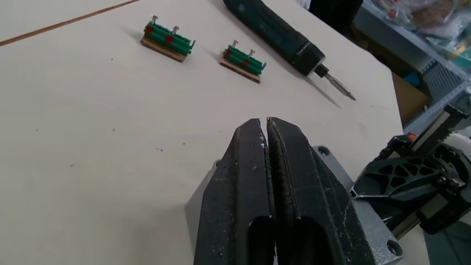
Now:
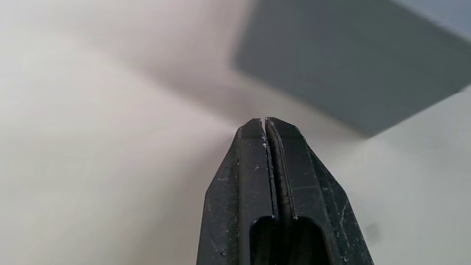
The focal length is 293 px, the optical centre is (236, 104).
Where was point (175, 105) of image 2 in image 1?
out of view
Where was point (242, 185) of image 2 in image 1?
on the gripper
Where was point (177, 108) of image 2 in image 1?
out of view
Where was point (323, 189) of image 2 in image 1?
on the gripper
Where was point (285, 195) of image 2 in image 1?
on the gripper
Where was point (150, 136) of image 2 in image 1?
out of view
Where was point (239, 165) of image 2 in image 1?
on the gripper
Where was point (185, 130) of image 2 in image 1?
out of view
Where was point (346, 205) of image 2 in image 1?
on the gripper
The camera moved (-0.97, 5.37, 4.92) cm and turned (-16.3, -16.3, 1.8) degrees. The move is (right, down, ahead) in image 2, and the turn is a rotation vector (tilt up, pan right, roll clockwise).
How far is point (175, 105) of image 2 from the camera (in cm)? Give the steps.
Match in image 1: out of view, so can't triangulate
Estimated depth ~ 10.8 cm
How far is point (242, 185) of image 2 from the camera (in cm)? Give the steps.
Match in image 1: it moves with the camera, so can't triangulate
Estimated depth ~ 6.2 cm
